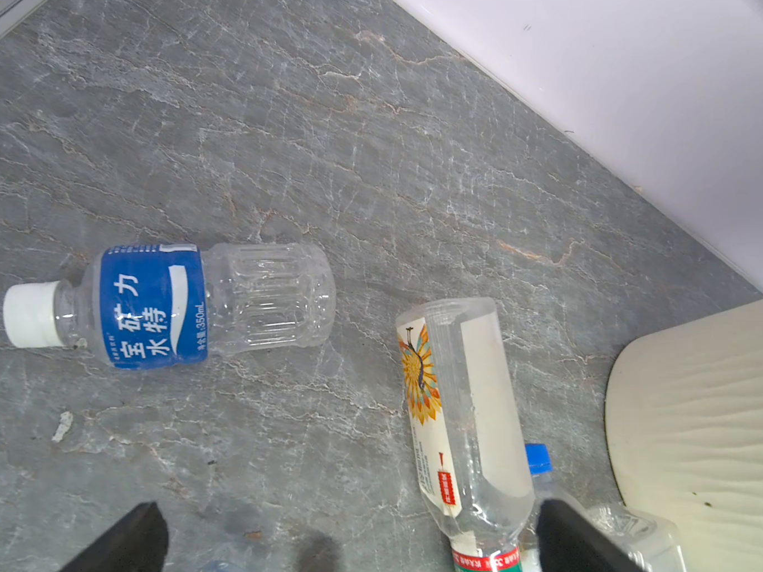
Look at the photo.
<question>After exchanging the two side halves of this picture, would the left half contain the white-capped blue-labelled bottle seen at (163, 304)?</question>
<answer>no</answer>
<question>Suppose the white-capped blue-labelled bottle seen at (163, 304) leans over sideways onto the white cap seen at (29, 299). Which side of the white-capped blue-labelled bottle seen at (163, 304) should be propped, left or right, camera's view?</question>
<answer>left</answer>
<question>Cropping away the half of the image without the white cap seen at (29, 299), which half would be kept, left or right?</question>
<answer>left</answer>
